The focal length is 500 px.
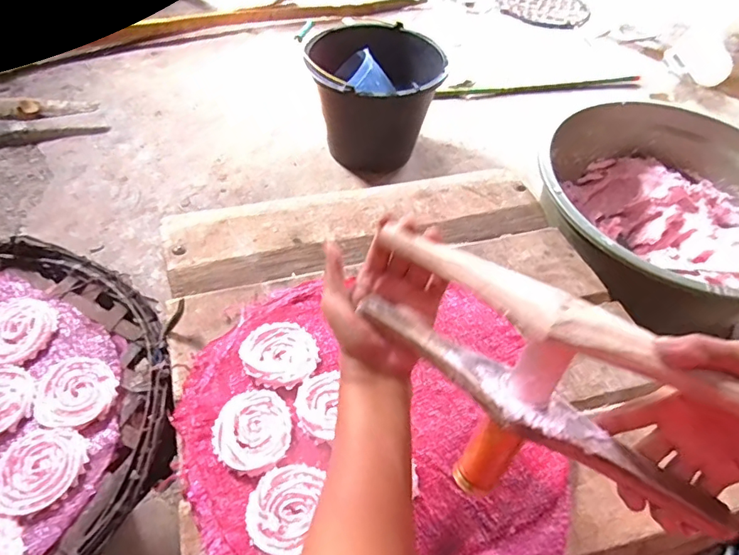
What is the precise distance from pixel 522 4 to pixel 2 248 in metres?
1.89

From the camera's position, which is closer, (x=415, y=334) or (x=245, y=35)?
(x=415, y=334)

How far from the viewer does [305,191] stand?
1170mm

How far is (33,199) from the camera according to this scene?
3.743 ft

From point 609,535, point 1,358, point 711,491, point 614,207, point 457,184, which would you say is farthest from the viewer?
point 614,207

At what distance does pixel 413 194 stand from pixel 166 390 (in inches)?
16.05

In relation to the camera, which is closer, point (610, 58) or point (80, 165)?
point (80, 165)

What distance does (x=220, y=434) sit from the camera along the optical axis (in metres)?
0.45

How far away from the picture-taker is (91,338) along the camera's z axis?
55.0cm

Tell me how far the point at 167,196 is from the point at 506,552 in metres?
1.01

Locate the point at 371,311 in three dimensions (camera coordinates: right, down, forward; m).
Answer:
(0.002, 0.028, 0.408)

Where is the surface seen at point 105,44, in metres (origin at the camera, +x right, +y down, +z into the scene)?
(-0.849, -0.748, 1.603)

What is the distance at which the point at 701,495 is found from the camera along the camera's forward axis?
0.34 meters

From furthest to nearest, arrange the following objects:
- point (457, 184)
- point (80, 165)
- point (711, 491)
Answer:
point (80, 165) > point (457, 184) > point (711, 491)

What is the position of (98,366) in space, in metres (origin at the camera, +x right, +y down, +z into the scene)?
(-0.286, 0.095, 0.527)

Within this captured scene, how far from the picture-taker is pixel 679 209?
817 millimetres

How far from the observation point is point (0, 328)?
54.6 centimetres

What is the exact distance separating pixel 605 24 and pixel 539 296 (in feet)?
5.93

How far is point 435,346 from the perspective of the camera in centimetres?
39.0

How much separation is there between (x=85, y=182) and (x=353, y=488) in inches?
44.45

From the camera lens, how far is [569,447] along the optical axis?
34.9 cm

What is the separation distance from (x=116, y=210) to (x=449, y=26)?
53.16 inches

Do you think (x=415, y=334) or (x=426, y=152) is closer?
(x=415, y=334)
